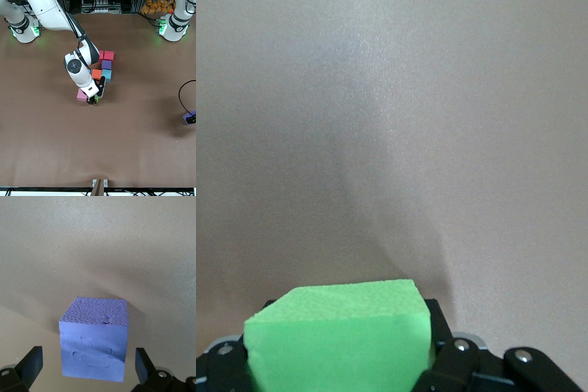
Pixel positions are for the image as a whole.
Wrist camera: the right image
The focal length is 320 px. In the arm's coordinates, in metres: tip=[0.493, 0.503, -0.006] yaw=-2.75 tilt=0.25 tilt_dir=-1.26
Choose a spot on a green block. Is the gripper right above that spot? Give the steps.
Green block: pixel (337, 335)
Going straight down, the gripper lands at: (353, 312)
Error right in the picture ≈ -0.003 m
Error up in the picture ≈ 0.007 m (as if seen from straight overhead; perspective puts the point's pixel below the landing spot)
Picture right, in the arm's axes = (cos(yaw), sin(yaw)) = (cos(-2.75), sin(-2.75)) = (-0.924, -0.382)
Picture up, in the arm's axes = (-sin(yaw), cos(yaw)) = (0.382, -0.924)
Move = error right × picture right + error up × picture up = -0.003 × (-0.924, -0.382) + 0.007 × (0.382, -0.924) = (0.005, -0.005) m
Target = tip + move = (0.493, 0.503) + (0.005, -0.005) = (0.498, 0.498) m
Length of the move = √(0.005² + (-0.005)²) = 0.007 m
Lined up (within 0.02 m)? 0.007 < 0.02, so yes
